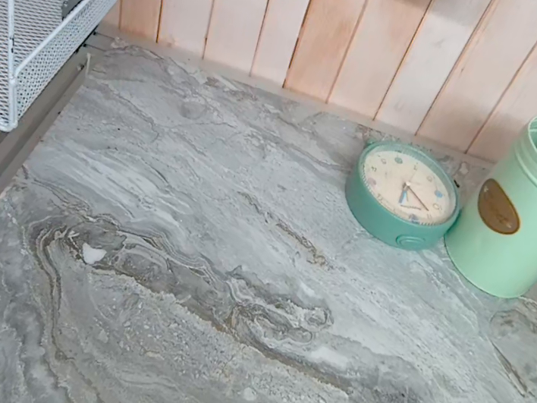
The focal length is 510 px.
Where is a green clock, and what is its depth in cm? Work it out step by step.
Pixel: (400, 186)
Edge pixels: (355, 167), (451, 224)
Span in pixels = √((451 - 355)² + (224 - 167)²) = 112 px
Real span ≈ 11.4 cm
Distance = focal length × real span / span in pixels = 510 × 11.4 / 112 = 51.9 cm
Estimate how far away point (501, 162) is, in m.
0.492
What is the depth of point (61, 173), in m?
0.498
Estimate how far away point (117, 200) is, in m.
0.495
